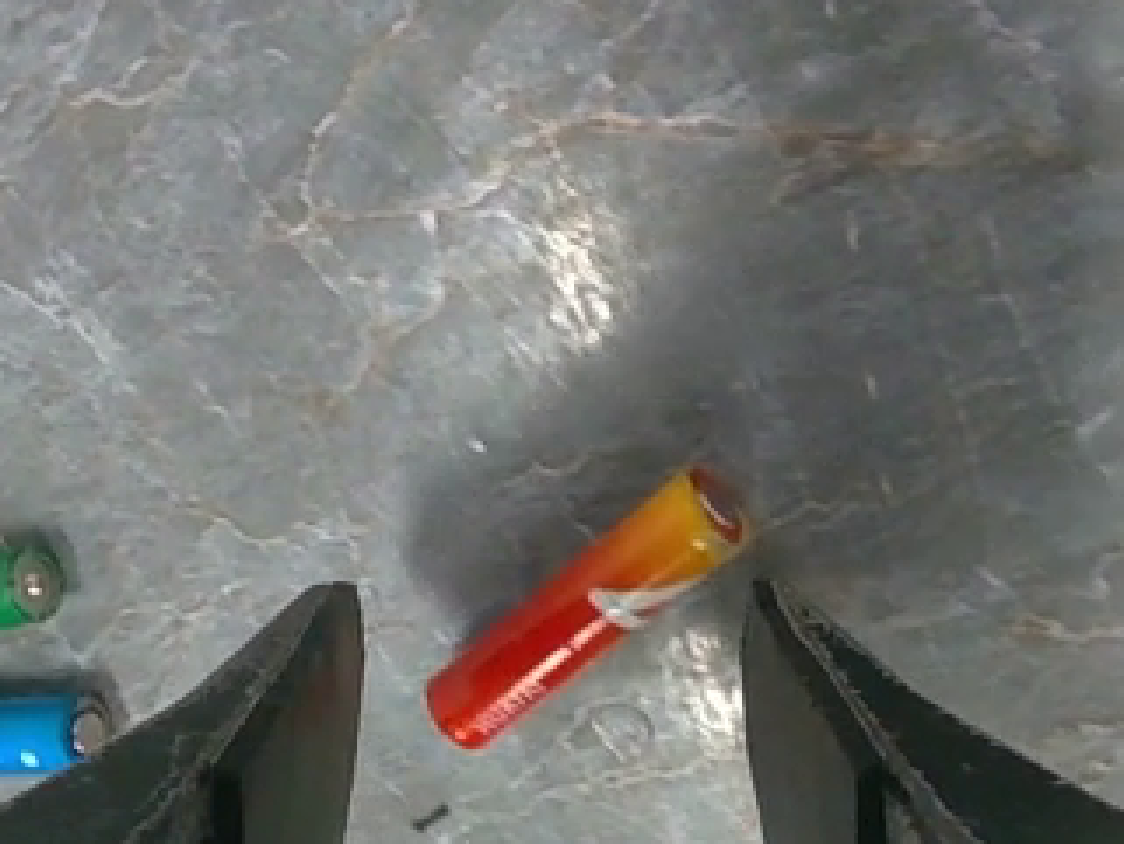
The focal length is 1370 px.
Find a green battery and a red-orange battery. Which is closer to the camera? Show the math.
Green battery: pixel (8, 586), depth ≈ 17.1 cm
Red-orange battery: pixel (688, 534), depth ≈ 14.2 cm
Compare the depths: 14.2 < 17.1
Closer: red-orange battery
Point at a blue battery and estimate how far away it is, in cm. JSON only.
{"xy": [26, 733], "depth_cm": 17.7}
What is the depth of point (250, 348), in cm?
16.1
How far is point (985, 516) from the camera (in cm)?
14.2
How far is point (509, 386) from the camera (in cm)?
15.3
